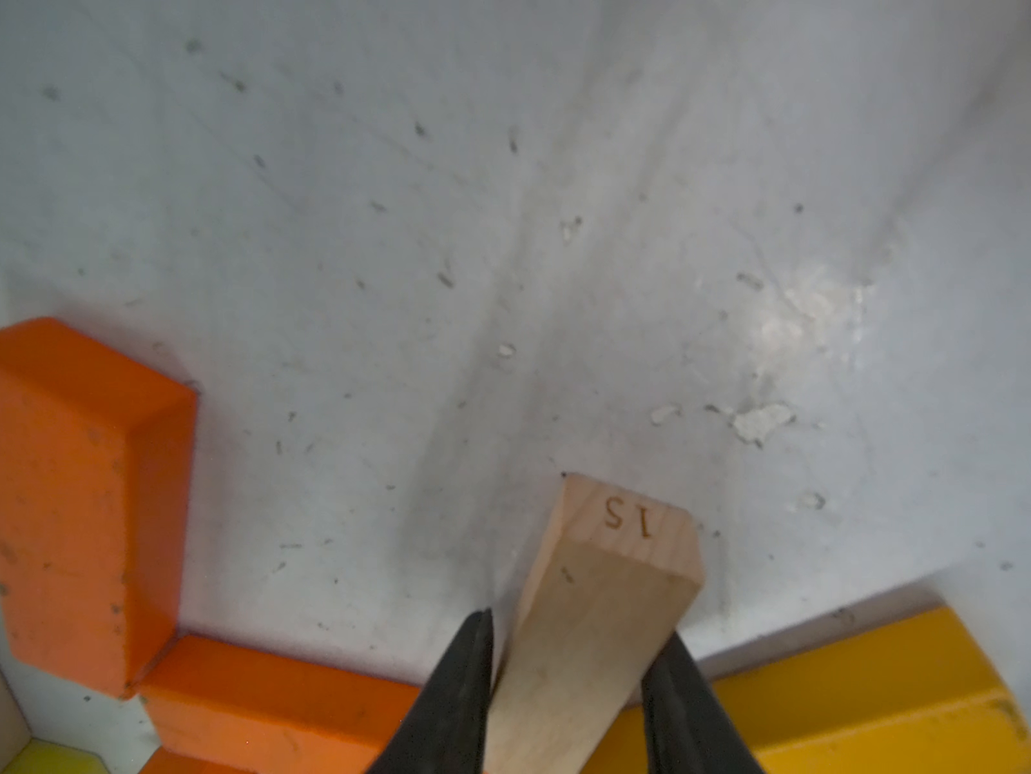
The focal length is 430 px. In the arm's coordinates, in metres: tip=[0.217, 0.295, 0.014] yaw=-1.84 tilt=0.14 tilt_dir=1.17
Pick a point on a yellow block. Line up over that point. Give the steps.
Yellow block: pixel (899, 700)
Spot straight below the gripper: (569, 634)
Error right in the image ≈ 0.060 m
Error up in the image ≈ 0.008 m (as if seen from straight overhead; perspective puts the point's pixel below the landing spot)
Image right, in the arm's axes = (cos(yaw), sin(yaw)) = (cos(-1.84), sin(-1.84)) = (-0.266, -0.964)
Image up, in the arm's axes = (-sin(yaw), cos(yaw)) = (0.964, -0.266)
Move = error right * image right + error up * image up = 0.060 * (-0.266, -0.964) + 0.008 * (0.964, -0.266) = (-0.008, -0.060) m
Target = tip + move = (0.217, 0.295) + (-0.008, -0.060) = (0.209, 0.235) m
Length of the move = sqrt((-0.008)^2 + (-0.060)^2) = 0.061 m
Lined up before the move (within 0.02 m)? 0.061 >= 0.02, so no
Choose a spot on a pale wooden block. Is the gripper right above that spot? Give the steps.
Pale wooden block: pixel (615, 578)
Spot straight below the gripper: (569, 634)
Error right in the image ≈ 0.009 m
Error up in the image ≈ 0.031 m
Image right, in the arm's axes = (cos(yaw), sin(yaw)) = (cos(-1.84), sin(-1.84)) = (-0.266, -0.964)
Image up, in the arm's axes = (-sin(yaw), cos(yaw)) = (0.964, -0.266)
Move = error right * image right + error up * image up = 0.009 * (-0.266, -0.964) + 0.031 * (0.964, -0.266) = (0.027, -0.017) m
Target = tip + move = (0.217, 0.295) + (0.027, -0.017) = (0.244, 0.278) m
Length of the move = sqrt(0.027^2 + (-0.017)^2) = 0.032 m
Lined up (within 0.02 m)? 0.032 >= 0.02, so no
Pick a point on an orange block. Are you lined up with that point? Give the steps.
Orange block: pixel (78, 423)
Spot straight below the gripper: (569, 634)
Error right in the image ≈ -0.078 m
Error up in the image ≈ 0.051 m
Image right, in the arm's axes = (cos(yaw), sin(yaw)) = (cos(-1.84), sin(-1.84)) = (-0.266, -0.964)
Image up, in the arm's axes = (-sin(yaw), cos(yaw)) = (0.964, -0.266)
Move = error right * image right + error up * image up = -0.078 * (-0.266, -0.964) + 0.051 * (0.964, -0.266) = (0.070, 0.062) m
Target = tip + move = (0.217, 0.295) + (0.070, 0.062) = (0.287, 0.357) m
Length of the move = sqrt(0.070^2 + 0.062^2) = 0.094 m
Lined up (within 0.02 m)? 0.094 >= 0.02, so no
